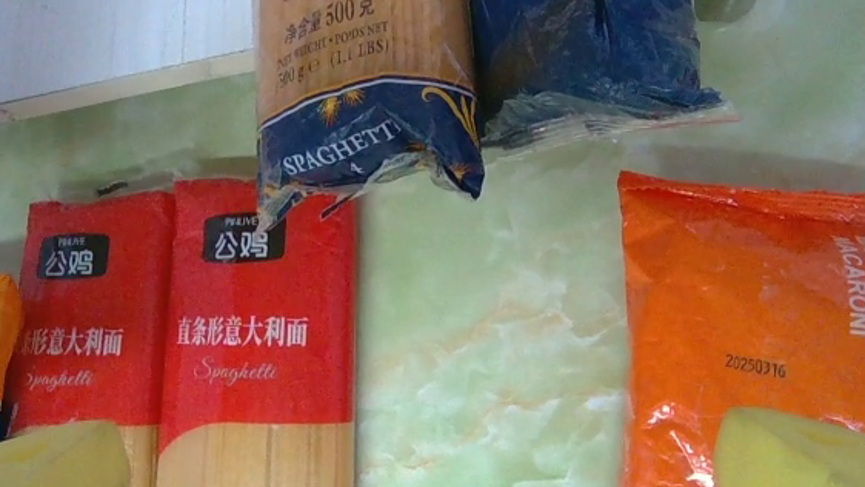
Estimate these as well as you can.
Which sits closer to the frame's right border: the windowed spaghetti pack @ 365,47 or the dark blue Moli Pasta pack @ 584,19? The dark blue Moli Pasta pack
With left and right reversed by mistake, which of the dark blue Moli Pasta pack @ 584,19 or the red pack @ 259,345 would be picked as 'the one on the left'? The dark blue Moli Pasta pack
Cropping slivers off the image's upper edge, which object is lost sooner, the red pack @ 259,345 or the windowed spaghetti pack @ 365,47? The windowed spaghetti pack
